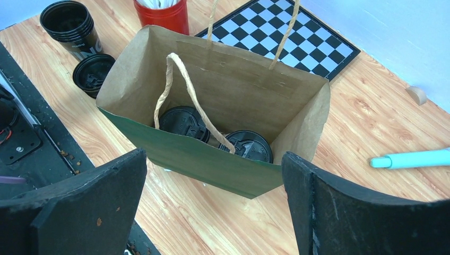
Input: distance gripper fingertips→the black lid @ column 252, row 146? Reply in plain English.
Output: Right now, the black lid @ column 252, row 146 is 22.3 cm from the gripper tips.
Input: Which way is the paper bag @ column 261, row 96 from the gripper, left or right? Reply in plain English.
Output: For alignment with the paper bag, the direction of travel is right.
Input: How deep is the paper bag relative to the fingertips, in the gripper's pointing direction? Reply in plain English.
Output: Along the tool axis, the paper bag sits beyond the tool tip by 15.0 cm.
